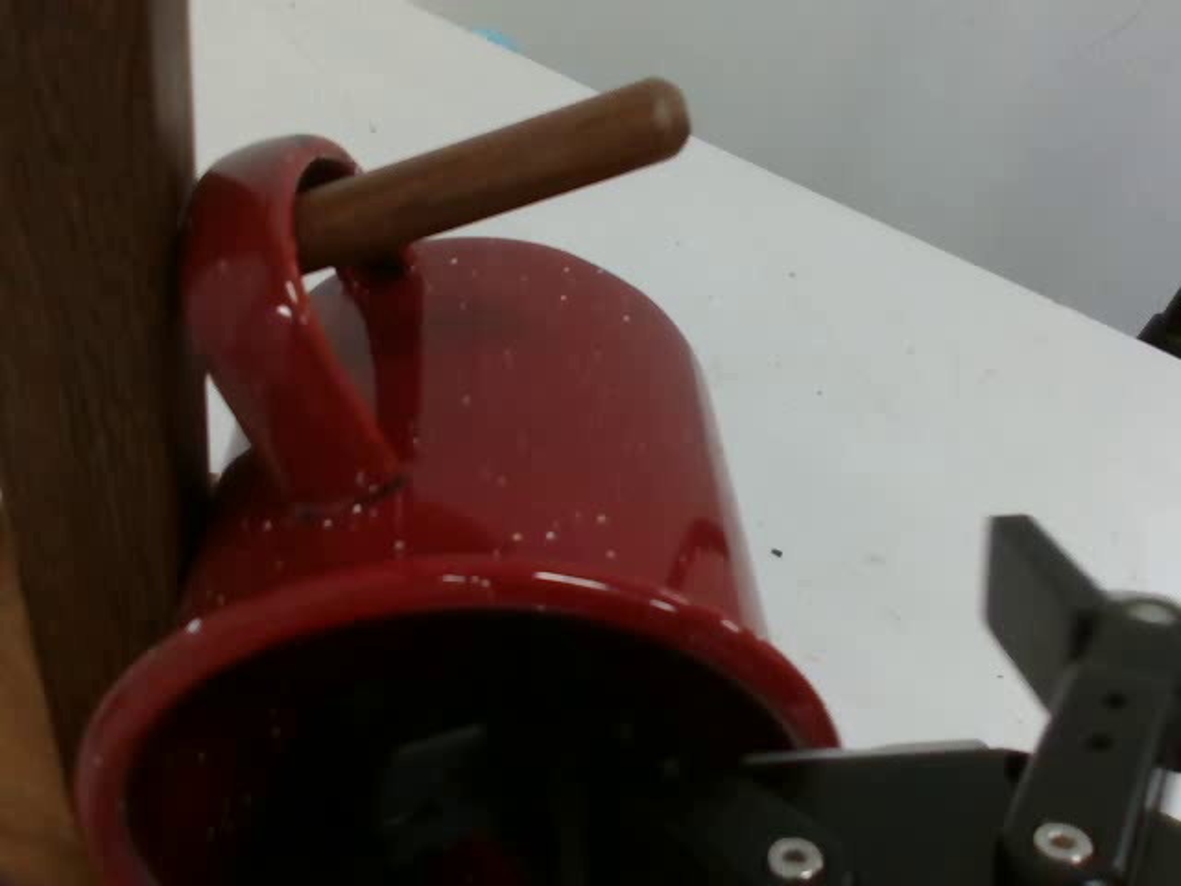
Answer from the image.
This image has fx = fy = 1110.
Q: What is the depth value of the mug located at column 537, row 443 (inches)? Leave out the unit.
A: 5.6
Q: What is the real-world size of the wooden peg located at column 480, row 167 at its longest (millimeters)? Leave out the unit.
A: 48
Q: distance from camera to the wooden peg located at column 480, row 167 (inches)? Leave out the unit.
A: 5.1
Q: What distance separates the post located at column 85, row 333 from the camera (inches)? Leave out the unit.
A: 5.1
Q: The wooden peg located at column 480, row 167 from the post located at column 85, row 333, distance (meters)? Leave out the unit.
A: 0.049
